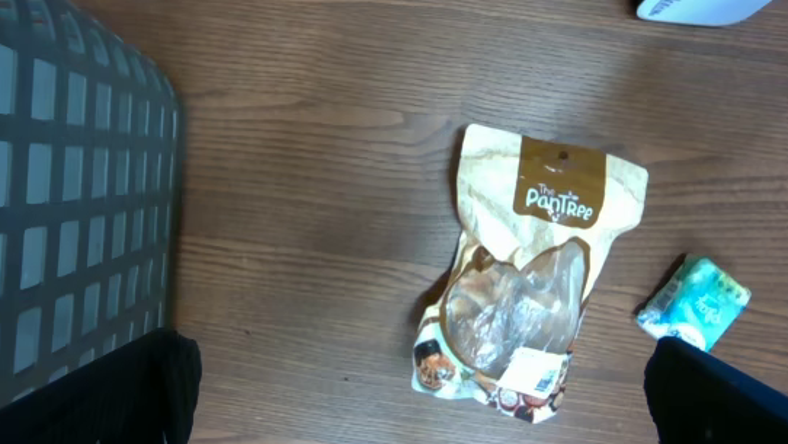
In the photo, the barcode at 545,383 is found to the right of the gripper.
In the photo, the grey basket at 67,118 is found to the left of the gripper.
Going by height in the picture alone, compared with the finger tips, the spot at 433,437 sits lower.
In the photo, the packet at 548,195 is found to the right of the gripper.
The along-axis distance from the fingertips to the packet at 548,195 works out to 9.6 inches.
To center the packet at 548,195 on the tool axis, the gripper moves 3.9 inches right and 3.4 inches down.
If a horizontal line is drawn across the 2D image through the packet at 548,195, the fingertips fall below it.
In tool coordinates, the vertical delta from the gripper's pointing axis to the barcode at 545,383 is 9.0 inches down.
